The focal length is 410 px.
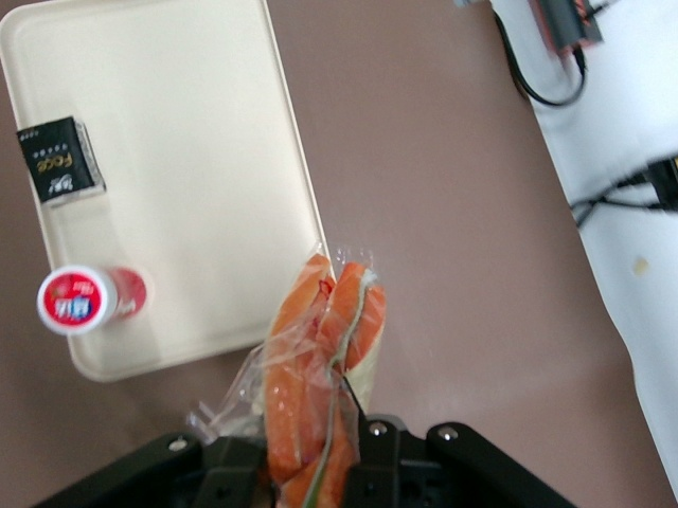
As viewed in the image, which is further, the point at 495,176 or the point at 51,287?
the point at 495,176

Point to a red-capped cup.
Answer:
(83, 296)

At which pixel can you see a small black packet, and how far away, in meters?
[59,161], 0.381 meters

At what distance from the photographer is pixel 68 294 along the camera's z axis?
32.7 cm

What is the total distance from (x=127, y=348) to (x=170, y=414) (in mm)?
78

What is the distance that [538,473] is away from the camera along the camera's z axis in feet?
1.416

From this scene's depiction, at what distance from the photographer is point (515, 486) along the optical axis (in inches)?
3.36

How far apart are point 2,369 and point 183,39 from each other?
1.238 feet

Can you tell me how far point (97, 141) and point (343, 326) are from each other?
0.393 metres

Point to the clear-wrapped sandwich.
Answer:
(323, 370)

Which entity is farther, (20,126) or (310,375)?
(20,126)

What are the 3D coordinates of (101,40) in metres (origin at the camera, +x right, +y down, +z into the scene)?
(-0.249, -0.220, 0.415)

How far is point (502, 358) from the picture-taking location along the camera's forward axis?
433mm

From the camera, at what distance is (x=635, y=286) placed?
446 millimetres

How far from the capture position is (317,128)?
427 millimetres

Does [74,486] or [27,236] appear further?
[27,236]

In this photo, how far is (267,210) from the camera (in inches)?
16.53

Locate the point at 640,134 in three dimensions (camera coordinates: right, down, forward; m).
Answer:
(0.332, -0.134, 0.452)

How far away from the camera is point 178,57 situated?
1.377 ft

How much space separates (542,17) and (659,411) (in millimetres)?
453
